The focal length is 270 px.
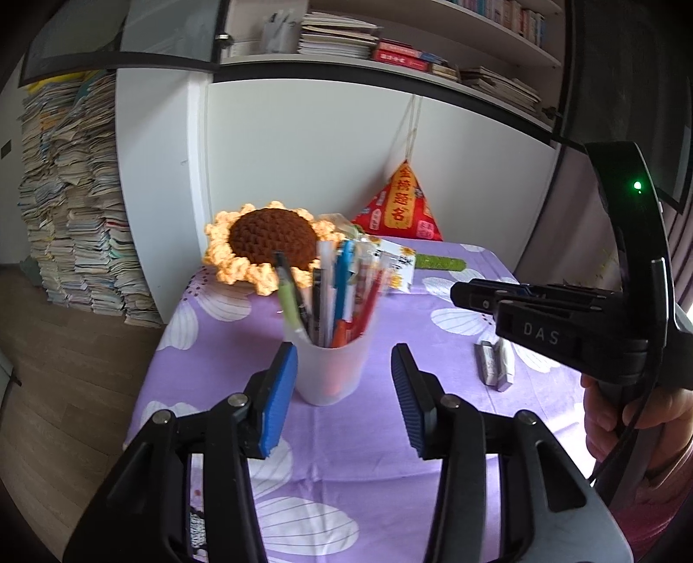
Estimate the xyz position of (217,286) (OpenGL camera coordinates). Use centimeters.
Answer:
(-18.4, -0.6, -34.3)

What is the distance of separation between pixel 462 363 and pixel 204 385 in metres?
0.292

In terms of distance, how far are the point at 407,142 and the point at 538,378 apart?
1.931ft

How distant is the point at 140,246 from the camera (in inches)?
23.46

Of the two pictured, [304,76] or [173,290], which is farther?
[173,290]

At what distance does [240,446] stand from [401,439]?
197mm

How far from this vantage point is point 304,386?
216mm

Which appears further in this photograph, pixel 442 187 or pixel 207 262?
pixel 442 187

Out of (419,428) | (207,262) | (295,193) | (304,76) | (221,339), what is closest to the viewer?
(419,428)

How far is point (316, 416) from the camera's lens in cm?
22.3

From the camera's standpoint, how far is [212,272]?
366 millimetres

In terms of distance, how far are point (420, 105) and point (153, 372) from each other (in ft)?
2.400

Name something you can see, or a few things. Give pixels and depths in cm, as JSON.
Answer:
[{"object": "translucent white cup", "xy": [331, 368], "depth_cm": 19.3}, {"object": "purple flowered tablecloth", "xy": [346, 454], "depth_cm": 19.5}]

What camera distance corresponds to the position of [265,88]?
470mm

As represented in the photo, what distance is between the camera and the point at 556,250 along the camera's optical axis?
723 mm

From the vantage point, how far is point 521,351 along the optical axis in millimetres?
315

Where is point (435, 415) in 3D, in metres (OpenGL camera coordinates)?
(0.026, -0.039, -0.069)

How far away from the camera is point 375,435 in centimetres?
21.3
